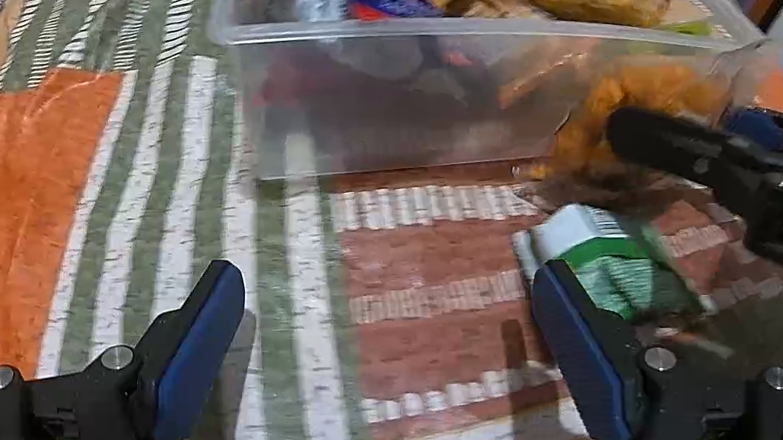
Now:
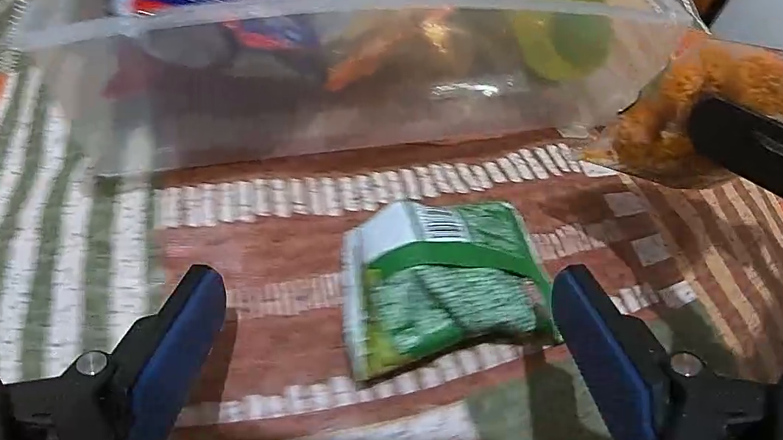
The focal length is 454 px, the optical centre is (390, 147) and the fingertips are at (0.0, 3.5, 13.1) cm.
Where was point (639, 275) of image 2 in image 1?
[737, 272]
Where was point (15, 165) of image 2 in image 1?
[147, 166]
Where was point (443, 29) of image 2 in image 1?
[587, 55]
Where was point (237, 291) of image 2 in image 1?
[421, 289]
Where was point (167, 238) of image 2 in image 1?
[346, 241]
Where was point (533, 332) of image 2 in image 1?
[681, 313]
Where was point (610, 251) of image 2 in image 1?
[719, 251]
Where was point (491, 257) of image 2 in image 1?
[647, 250]
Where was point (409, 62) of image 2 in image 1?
[557, 84]
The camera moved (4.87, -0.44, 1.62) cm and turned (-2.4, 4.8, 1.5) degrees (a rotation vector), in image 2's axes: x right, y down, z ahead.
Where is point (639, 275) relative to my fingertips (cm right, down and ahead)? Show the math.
In image 1: (737, 272)
Lens distortion: too large to triangulate
Depth by eye ~ 15.1 cm
Right of the camera ~ 9.6 cm
Down from the camera ~ 5.0 cm
From the fingertips = (right, down, depth) - fingertips = (9.6, 5.0, 15.1) - (0.0, 3.5, 13.1) = (9.6, 1.5, 2.0) cm
Between the fingers? no
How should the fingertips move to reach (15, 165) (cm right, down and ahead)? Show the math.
In image 1: (147, 166)
Lens distortion: too large to triangulate
Depth by eye ~ 15.0 cm
Right of the camera ~ -16.7 cm
Down from the camera ~ 0.8 cm
From the fingertips = (right, down, depth) - fingertips = (-16.7, 0.8, 15.0) - (0.0, 3.5, 13.1) = (-16.7, -2.7, 1.9) cm
Between the fingers? no
